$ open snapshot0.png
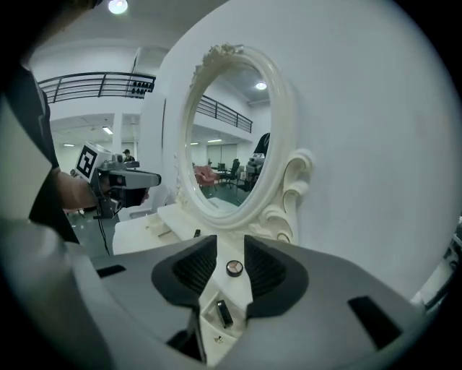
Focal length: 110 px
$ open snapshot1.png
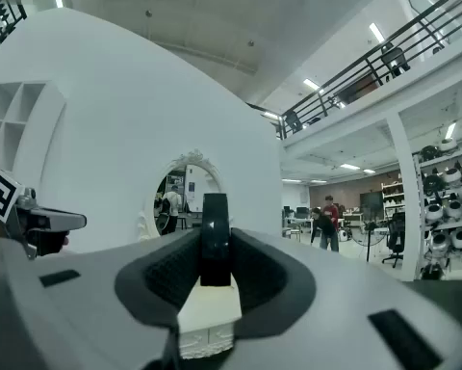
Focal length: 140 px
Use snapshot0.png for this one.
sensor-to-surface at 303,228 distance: 20 cm
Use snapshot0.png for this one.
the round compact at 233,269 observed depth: 26 cm
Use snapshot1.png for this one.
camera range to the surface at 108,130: 71 cm
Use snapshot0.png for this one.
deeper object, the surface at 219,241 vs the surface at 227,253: the surface at 219,241
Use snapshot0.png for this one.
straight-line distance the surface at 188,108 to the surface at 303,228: 64 cm
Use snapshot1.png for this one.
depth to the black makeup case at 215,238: 11 cm
